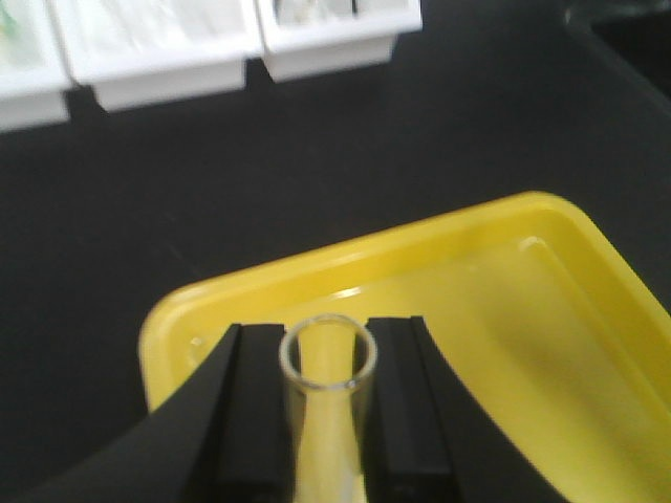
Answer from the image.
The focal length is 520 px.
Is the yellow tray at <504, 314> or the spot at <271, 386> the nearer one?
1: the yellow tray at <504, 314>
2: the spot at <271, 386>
2: the spot at <271, 386>
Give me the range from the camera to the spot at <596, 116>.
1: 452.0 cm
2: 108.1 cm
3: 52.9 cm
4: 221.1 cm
3: 52.9 cm
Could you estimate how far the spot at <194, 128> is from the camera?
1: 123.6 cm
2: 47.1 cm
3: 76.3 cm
2: 47.1 cm
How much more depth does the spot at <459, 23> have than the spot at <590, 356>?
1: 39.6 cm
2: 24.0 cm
2: 24.0 cm
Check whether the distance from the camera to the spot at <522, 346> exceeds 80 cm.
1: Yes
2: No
2: No
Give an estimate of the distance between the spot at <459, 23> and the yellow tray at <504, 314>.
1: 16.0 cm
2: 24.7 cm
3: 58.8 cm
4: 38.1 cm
4: 38.1 cm
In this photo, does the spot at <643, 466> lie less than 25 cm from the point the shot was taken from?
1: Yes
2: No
2: No
